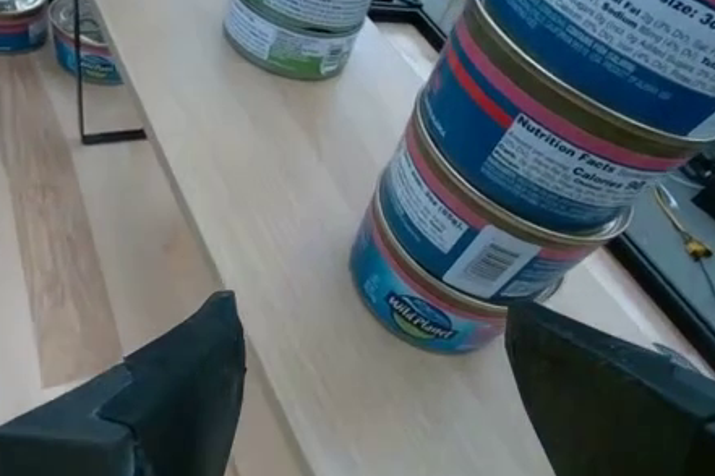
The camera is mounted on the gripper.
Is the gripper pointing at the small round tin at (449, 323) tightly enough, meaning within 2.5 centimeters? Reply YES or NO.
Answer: NO
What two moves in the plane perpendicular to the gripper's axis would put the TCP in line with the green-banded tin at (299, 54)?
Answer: 0.031 meters left, 0.043 meters up
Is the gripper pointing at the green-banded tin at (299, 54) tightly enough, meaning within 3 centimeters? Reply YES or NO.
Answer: NO
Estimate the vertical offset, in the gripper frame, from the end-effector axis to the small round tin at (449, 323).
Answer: 0.048 meters down
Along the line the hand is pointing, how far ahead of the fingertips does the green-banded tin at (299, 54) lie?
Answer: 0.226 meters
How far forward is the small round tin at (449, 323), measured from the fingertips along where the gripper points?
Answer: 0.079 meters
